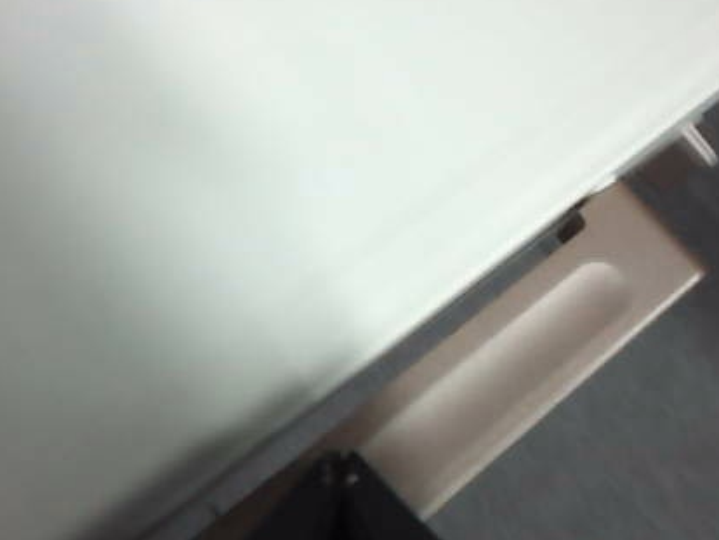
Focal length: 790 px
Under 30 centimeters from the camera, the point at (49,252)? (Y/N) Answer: Y.
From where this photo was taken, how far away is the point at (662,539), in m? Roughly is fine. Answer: It's roughly 0.34 meters from the lens.
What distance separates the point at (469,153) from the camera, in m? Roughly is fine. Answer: About 0.15 meters.
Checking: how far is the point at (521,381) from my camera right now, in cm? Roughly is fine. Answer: The depth is 14 centimeters.
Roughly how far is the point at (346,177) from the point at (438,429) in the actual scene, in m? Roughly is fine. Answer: Straight line: 0.05 meters.
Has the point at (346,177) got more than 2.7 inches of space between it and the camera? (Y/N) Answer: Y.
